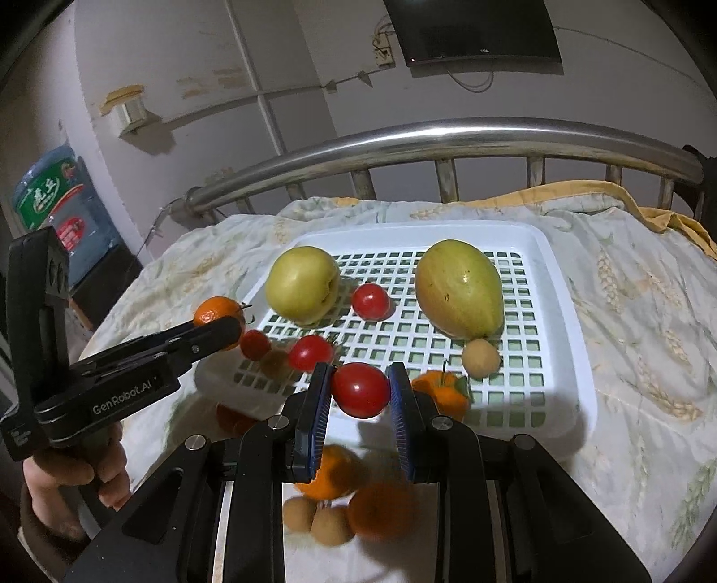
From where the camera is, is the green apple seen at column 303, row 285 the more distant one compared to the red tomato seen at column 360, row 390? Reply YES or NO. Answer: YES
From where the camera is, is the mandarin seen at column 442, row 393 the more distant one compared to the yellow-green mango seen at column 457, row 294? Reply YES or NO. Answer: NO
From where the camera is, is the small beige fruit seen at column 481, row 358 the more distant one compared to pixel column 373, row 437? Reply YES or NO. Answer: YES
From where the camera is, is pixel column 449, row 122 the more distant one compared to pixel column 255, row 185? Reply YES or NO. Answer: NO
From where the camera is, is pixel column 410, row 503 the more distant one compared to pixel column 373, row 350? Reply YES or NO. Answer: NO
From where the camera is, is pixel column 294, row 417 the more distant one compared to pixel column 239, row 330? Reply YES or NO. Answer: NO
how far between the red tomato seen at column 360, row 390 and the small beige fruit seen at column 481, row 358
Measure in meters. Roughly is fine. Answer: 0.10 m
